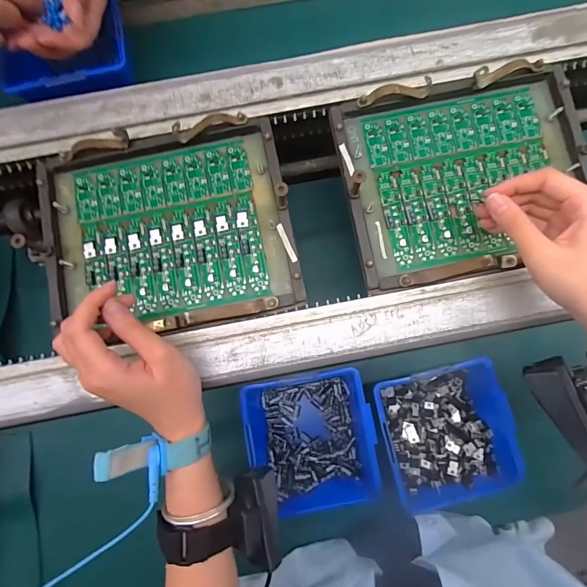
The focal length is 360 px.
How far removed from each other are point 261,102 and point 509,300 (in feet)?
0.932

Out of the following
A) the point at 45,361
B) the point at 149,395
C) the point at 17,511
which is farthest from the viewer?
the point at 17,511

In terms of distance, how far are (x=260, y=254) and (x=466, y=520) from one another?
336 millimetres

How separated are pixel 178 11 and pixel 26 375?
434 millimetres

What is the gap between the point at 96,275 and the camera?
12.88 inches

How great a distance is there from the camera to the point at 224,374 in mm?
302

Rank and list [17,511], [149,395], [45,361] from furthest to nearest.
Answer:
[17,511], [45,361], [149,395]

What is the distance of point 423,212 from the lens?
329 millimetres

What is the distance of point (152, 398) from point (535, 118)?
1.359 ft

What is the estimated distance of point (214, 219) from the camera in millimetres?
331

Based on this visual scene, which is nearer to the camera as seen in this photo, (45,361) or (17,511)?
(45,361)

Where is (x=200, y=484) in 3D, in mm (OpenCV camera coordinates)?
(-70, 144, 274)

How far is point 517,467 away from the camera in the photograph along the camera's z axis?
0.341 m

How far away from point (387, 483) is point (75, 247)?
363 millimetres

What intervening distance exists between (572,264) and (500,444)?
21.1 centimetres

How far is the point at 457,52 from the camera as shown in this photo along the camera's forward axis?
337 millimetres

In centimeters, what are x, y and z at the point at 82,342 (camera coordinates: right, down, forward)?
(-13.4, 3.1, 23.0)

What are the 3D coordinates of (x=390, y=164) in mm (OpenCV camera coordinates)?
(91, -122, 336)

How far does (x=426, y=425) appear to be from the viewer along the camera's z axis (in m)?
0.392

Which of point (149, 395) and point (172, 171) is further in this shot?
point (172, 171)

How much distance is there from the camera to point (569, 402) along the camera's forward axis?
9.67 inches

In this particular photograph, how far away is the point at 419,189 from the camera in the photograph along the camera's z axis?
0.332 metres

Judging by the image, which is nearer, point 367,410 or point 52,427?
point 367,410
